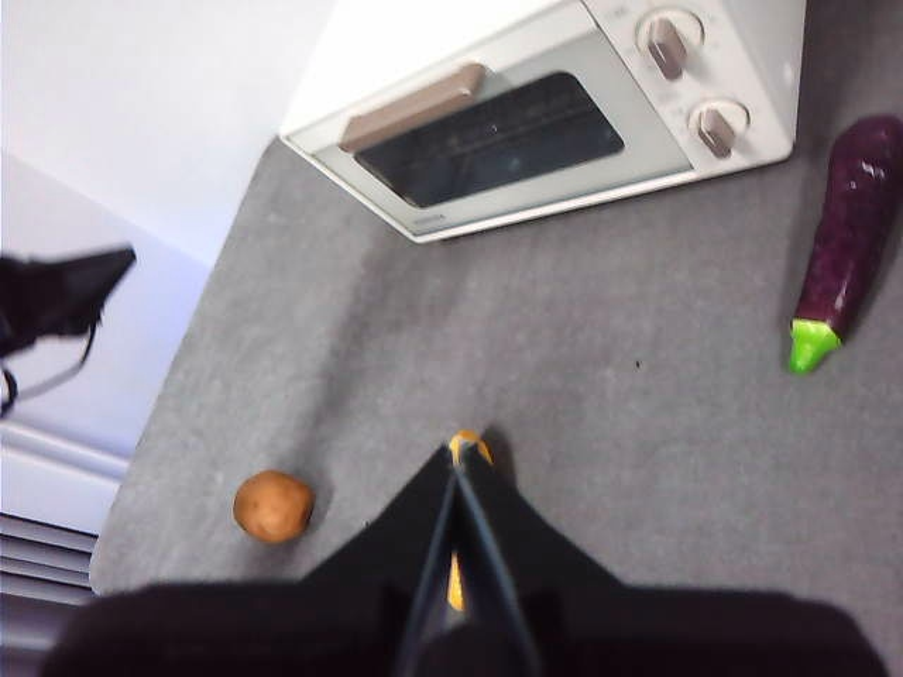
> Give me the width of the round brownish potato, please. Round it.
3 inches
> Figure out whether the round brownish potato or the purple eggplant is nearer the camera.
the purple eggplant
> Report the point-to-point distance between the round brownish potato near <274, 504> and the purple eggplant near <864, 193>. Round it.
20 inches
